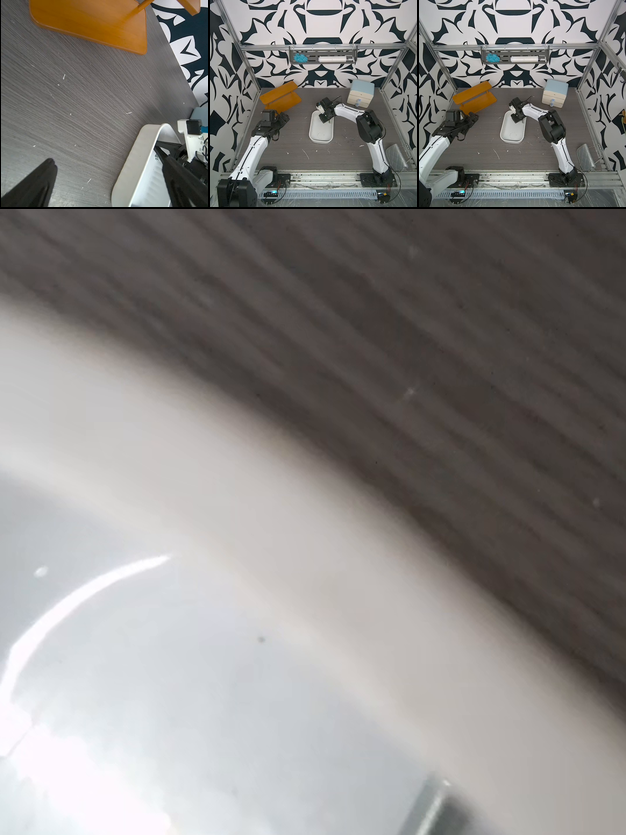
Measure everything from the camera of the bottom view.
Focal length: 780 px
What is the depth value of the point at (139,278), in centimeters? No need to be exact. 10 cm.
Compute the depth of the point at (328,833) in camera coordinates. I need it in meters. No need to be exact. 0.10 m, roughly.
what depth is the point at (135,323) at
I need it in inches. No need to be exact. The camera is 4 in from the point at (135,323).
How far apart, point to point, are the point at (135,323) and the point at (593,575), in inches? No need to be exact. ~2 in
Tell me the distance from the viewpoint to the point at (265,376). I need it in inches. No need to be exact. I'd estimate 4 in.
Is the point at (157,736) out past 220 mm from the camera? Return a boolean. false
